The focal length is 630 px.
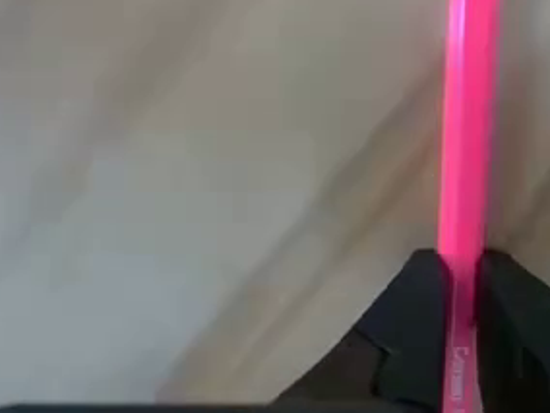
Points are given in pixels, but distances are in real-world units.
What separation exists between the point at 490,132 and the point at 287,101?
0.116 feet

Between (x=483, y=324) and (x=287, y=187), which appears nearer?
(x=483, y=324)

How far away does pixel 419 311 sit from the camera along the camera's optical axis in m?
0.078

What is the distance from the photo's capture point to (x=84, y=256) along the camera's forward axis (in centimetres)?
12.7

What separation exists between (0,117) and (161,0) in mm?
36

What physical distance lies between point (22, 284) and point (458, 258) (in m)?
0.083

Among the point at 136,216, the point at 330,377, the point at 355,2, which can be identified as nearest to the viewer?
the point at 330,377

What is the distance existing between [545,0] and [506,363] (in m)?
0.059

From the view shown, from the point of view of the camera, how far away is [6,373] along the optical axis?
0.139 meters

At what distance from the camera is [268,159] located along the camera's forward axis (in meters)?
0.114

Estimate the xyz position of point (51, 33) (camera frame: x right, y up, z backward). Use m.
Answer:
(-0.037, 0.029, -0.113)

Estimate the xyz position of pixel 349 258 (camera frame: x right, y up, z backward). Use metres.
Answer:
(0.014, -0.010, -0.117)

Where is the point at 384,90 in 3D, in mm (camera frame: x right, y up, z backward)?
(19, 20, -105)

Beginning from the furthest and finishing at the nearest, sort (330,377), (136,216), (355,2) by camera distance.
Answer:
(136,216), (355,2), (330,377)

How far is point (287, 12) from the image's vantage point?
0.104 m

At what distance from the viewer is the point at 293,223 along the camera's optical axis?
117 millimetres

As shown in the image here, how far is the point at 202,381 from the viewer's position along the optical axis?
0.132 metres

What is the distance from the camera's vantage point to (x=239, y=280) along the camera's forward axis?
0.403 feet

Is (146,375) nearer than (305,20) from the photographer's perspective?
No

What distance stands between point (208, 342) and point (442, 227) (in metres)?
0.052

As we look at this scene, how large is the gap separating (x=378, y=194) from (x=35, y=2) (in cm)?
6.6

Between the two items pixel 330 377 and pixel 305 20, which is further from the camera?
pixel 305 20

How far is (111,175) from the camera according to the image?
0.395 feet
